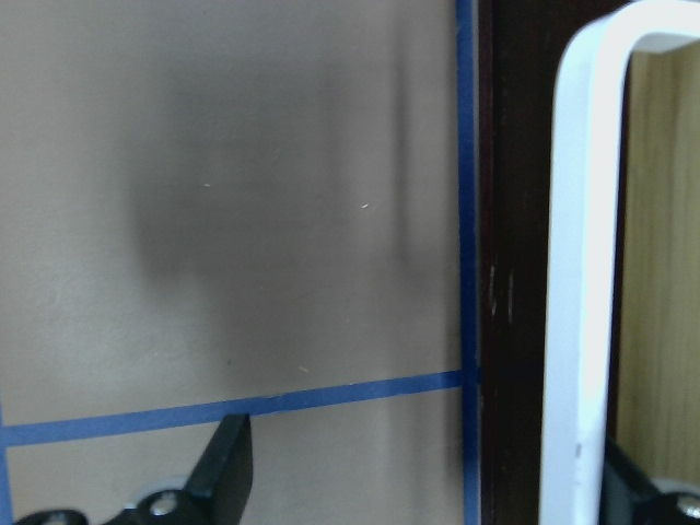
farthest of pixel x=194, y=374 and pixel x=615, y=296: pixel x=194, y=374
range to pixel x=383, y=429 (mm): 290
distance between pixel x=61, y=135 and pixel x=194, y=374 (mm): 128
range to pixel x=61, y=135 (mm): 229
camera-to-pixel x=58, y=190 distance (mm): 231
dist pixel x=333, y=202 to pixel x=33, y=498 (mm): 204
